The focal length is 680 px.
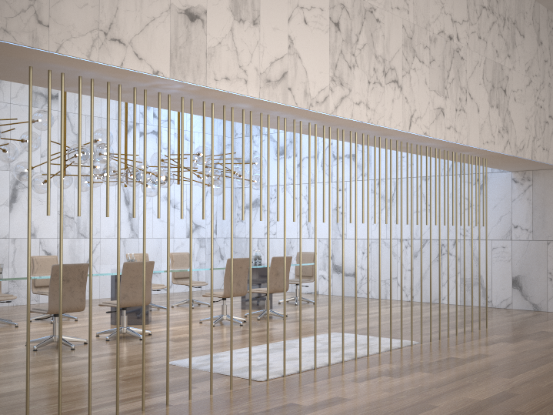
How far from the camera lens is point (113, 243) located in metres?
14.2

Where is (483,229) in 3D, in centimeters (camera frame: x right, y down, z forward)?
(387, 40, 1286)

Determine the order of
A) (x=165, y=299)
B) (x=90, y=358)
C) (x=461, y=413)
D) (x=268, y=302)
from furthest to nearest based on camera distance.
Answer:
(x=165, y=299) → (x=268, y=302) → (x=461, y=413) → (x=90, y=358)

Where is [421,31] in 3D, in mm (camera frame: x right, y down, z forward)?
(1686, -2044, 8011)

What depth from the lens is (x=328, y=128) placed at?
24.6ft

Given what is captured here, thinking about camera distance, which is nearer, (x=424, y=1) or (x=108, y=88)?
(x=108, y=88)

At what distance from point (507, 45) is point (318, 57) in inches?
181

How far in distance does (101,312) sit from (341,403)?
7.11 meters

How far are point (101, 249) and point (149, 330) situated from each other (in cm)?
503

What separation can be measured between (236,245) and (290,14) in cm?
1121

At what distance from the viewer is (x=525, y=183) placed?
12382mm

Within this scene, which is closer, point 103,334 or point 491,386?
point 491,386

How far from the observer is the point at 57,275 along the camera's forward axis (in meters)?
7.77

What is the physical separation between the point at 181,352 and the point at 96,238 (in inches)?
270

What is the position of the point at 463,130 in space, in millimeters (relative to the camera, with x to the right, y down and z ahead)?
(2384, -981, 8794)

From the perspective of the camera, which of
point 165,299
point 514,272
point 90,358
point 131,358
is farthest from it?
point 165,299

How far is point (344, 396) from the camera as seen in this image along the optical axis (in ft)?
18.5

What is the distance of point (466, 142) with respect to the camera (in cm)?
885

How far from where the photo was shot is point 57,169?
13.3 metres

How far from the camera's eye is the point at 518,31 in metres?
10.2

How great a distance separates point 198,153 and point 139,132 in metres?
4.78

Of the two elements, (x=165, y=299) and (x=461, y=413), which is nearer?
(x=461, y=413)

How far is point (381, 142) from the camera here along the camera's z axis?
8.64 meters
